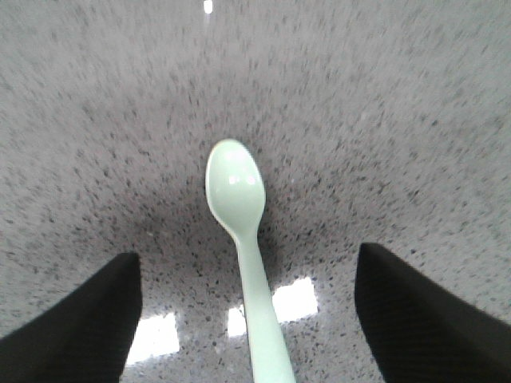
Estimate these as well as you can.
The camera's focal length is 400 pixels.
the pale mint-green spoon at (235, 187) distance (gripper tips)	11 centimeters
